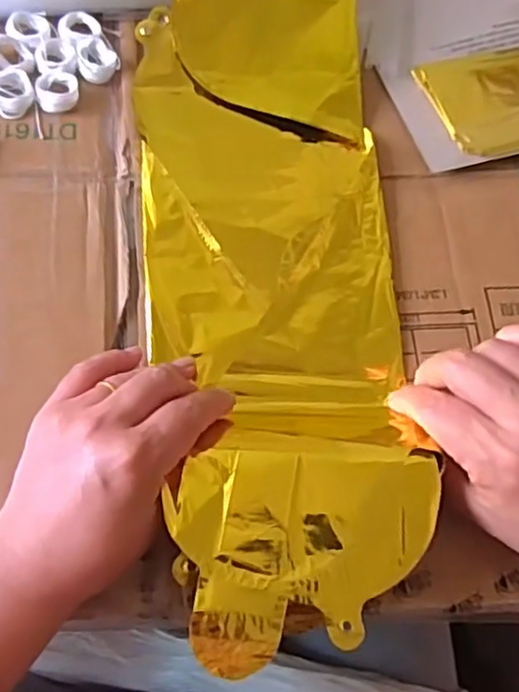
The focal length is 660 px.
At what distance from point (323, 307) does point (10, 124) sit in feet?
0.743

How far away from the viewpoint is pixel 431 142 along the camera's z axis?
0.429 meters

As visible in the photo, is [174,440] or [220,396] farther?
[220,396]

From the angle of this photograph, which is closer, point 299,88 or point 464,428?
point 464,428

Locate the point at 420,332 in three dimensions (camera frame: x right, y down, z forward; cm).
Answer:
(9.0, -0.9, 39.4)

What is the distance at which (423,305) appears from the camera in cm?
39.9

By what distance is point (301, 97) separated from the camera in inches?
16.58

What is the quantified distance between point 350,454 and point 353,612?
2.68 inches

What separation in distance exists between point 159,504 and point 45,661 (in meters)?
0.238

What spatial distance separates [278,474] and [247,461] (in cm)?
1.5

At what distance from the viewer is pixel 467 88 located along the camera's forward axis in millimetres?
445

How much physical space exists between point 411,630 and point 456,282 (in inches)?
11.17

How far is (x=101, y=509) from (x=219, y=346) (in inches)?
4.91

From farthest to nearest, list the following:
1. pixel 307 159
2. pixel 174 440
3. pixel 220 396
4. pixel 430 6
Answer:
pixel 430 6
pixel 307 159
pixel 220 396
pixel 174 440

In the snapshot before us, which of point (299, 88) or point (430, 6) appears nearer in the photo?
point (299, 88)

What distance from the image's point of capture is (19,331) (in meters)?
0.358

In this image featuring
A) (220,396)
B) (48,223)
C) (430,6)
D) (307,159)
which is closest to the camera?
(220,396)

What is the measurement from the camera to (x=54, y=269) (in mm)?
370

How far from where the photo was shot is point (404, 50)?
1.498ft

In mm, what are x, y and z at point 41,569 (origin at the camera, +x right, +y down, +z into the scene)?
(-92, 94, 273)

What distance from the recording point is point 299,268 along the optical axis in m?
0.388

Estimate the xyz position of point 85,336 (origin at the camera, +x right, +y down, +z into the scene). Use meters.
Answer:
(-0.098, -0.005, 0.363)

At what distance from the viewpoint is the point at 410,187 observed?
422 mm
